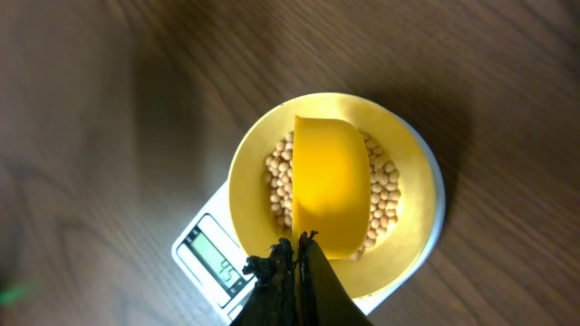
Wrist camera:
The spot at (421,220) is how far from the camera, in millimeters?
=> Relative to the camera, the spot at (421,220) sits at a depth of 160 mm.
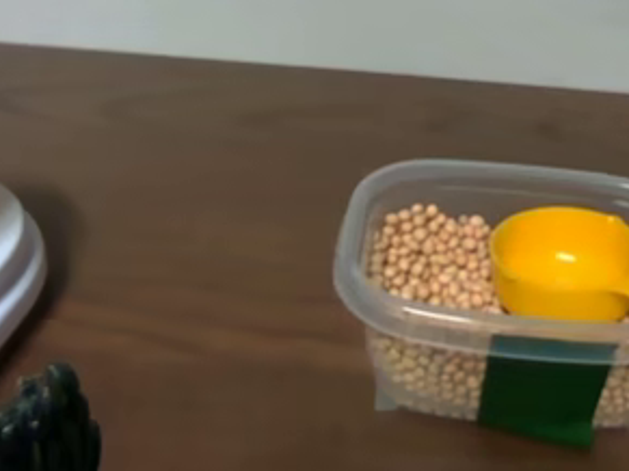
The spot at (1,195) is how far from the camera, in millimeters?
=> Relative to the camera, the spot at (1,195) sits at a depth of 382 mm.
